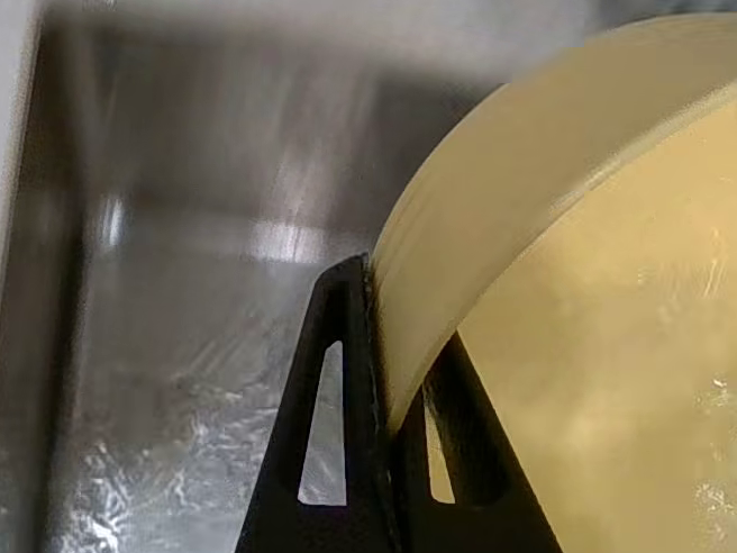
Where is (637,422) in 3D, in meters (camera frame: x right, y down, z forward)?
(0.058, 0.032, 0.164)

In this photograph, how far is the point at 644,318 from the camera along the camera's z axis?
0.540ft

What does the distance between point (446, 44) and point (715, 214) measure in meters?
0.196

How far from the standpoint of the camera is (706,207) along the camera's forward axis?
0.512 ft

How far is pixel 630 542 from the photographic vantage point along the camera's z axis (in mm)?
153

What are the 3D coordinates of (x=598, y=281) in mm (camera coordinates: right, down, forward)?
(49, 1, 162)

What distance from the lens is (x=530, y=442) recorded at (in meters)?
0.164

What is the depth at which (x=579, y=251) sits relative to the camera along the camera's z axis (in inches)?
6.24

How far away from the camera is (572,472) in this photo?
162mm

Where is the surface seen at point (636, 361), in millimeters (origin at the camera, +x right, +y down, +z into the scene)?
(58, 19, 166)

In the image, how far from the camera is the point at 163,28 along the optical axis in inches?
11.81

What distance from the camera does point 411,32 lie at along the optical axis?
0.322 meters

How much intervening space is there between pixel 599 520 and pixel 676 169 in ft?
0.241

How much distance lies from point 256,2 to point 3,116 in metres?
0.110

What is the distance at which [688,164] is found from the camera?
15.1 centimetres
